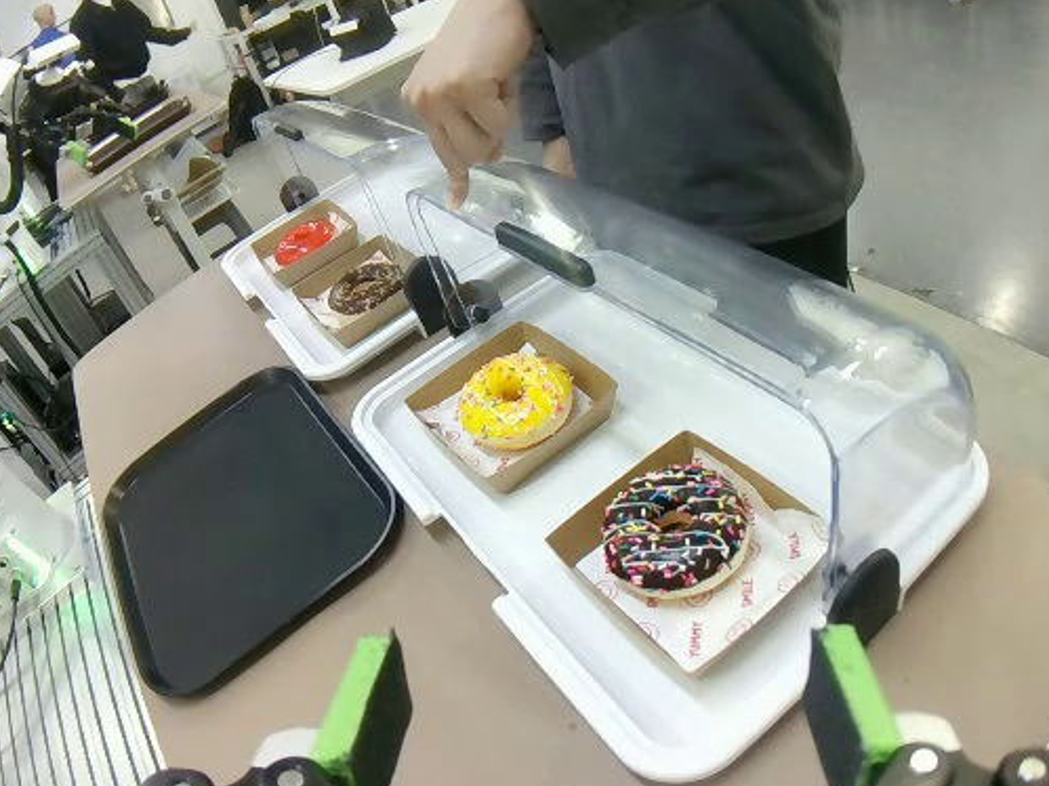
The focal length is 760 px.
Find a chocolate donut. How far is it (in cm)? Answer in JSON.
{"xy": [675, 528], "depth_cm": 45.8}
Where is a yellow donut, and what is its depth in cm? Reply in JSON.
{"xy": [518, 398], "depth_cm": 60.8}
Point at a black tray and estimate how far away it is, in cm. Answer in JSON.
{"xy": [242, 522], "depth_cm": 63.0}
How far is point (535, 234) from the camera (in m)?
0.432
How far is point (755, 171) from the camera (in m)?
0.674
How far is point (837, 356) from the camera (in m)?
0.326
